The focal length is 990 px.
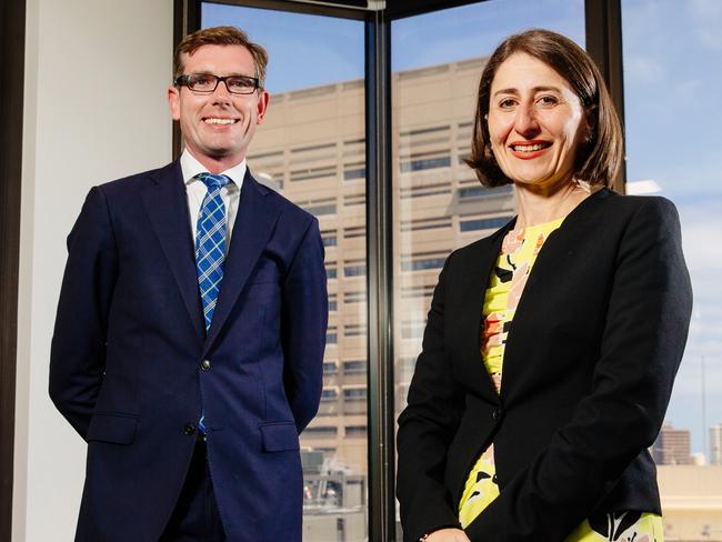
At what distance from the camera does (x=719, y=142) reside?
3916 millimetres

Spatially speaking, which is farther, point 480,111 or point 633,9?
point 633,9

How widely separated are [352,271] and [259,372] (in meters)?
2.47

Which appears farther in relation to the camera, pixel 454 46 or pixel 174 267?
pixel 454 46

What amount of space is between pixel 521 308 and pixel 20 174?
2582mm

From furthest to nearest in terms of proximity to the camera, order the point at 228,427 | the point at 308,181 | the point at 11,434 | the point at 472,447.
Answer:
the point at 308,181 > the point at 11,434 > the point at 228,427 > the point at 472,447

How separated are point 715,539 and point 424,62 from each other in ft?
7.80

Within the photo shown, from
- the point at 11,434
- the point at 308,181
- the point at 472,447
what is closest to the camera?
the point at 472,447

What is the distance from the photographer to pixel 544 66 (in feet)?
5.39

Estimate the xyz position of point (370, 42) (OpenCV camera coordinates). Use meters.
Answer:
(0.04, -1.08, 4.68)

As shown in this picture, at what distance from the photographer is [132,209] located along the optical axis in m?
2.14

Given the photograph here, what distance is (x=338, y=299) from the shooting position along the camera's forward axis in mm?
4500

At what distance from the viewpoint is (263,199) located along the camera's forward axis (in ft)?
7.32

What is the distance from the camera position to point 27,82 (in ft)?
12.1

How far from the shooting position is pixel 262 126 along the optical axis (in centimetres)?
452

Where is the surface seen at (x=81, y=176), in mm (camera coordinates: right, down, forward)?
(-1069, -363, 3795)

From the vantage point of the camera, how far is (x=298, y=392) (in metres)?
2.24

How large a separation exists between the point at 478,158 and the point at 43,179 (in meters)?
2.24

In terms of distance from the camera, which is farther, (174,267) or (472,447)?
(174,267)

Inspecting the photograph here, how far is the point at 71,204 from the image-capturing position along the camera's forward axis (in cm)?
372

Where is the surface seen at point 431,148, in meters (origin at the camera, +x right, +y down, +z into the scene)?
(0.32, -0.56, 4.50)

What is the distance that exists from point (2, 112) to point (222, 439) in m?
2.18

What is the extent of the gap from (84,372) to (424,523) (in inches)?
36.2
